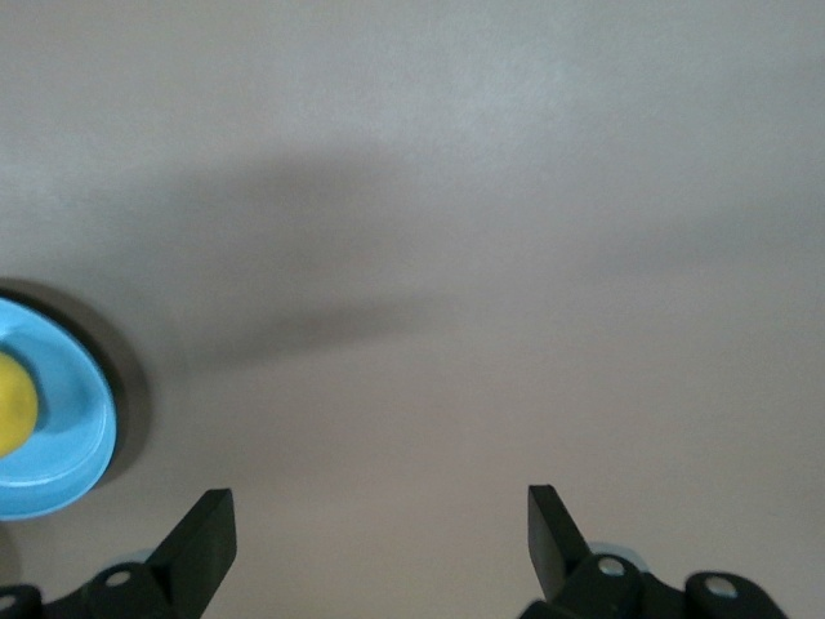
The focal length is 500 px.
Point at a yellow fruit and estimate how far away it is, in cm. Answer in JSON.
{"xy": [18, 393], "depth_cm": 36.7}
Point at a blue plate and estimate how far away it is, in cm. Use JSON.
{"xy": [65, 458], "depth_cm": 41.9}
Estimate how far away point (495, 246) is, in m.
0.390
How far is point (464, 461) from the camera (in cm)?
45.3
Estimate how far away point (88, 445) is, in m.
0.415
